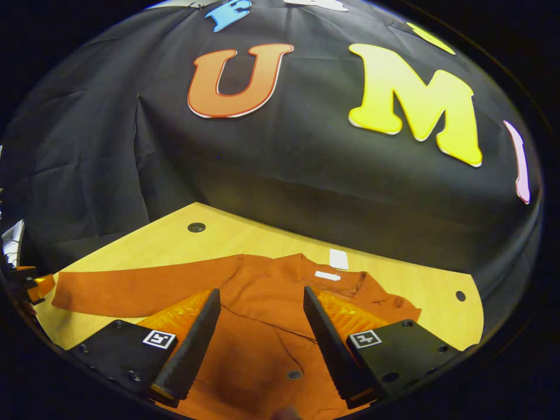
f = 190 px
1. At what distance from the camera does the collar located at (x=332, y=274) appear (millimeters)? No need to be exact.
384
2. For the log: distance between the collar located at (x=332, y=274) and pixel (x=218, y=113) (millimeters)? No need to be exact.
524
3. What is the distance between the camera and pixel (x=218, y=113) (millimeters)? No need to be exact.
403
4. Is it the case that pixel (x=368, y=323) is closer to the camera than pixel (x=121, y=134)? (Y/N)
Y
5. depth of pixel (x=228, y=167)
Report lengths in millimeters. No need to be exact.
470
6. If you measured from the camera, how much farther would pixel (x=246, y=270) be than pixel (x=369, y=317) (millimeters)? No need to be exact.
258
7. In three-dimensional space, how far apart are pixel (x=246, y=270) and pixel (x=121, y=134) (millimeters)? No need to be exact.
594
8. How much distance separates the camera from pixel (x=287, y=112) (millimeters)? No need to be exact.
363
